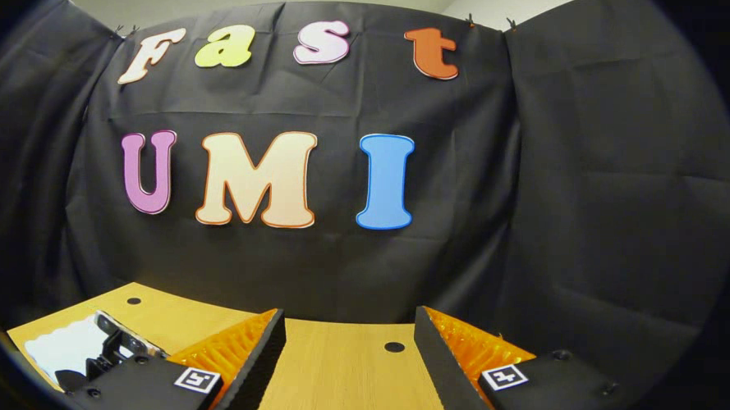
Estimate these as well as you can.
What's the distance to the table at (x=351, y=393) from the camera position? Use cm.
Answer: 43.3
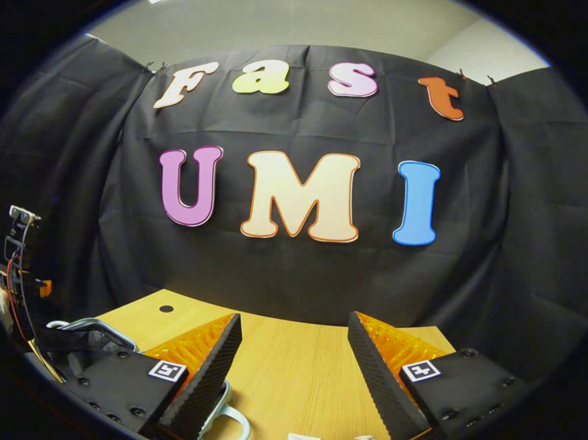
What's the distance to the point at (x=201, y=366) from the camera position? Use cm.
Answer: 7.4
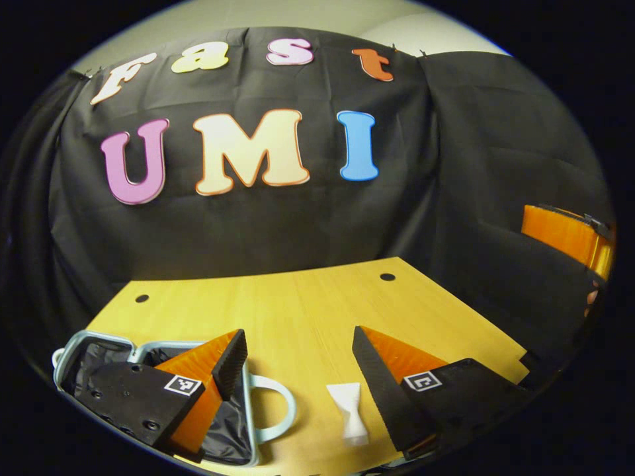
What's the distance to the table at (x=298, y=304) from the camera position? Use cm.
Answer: 55.2
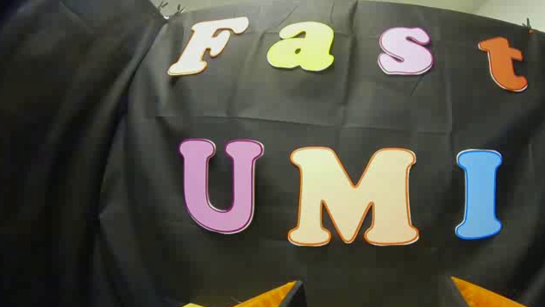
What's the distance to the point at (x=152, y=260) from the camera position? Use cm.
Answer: 87.6
